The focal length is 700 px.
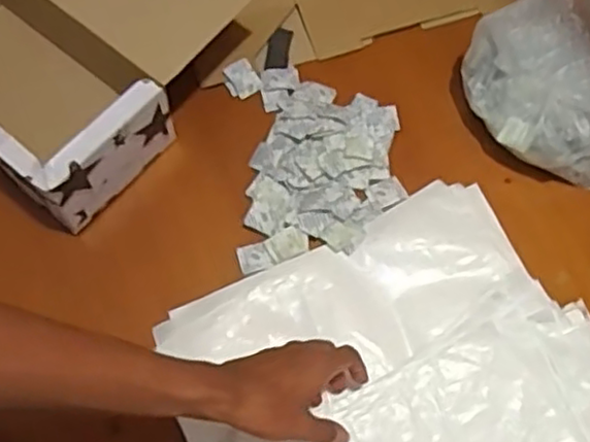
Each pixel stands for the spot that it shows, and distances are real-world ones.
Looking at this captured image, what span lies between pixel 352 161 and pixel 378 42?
17.0 cm

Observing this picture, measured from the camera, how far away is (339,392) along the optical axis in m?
0.666

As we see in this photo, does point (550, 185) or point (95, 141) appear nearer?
point (95, 141)

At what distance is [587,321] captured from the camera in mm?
663

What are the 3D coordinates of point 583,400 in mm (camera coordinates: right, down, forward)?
(267, 165, 642)

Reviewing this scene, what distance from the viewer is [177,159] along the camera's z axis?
2.509 ft

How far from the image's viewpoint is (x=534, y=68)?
702mm

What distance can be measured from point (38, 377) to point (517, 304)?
42.9 cm

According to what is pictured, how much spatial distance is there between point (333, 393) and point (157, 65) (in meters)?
0.358

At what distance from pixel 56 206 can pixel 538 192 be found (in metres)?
0.495

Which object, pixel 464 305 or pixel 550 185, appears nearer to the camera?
pixel 464 305

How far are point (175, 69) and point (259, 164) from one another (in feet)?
0.443

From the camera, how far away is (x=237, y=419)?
531 millimetres

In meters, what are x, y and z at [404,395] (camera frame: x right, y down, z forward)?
(0.102, 0.160, 0.653)

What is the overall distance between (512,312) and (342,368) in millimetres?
184

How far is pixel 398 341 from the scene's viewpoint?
67.6 cm

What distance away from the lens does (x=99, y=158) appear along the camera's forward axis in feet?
2.228

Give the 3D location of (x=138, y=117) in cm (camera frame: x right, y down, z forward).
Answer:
(-14.9, -10.0, 68.3)

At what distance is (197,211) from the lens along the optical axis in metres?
0.741

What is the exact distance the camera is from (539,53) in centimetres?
70.0
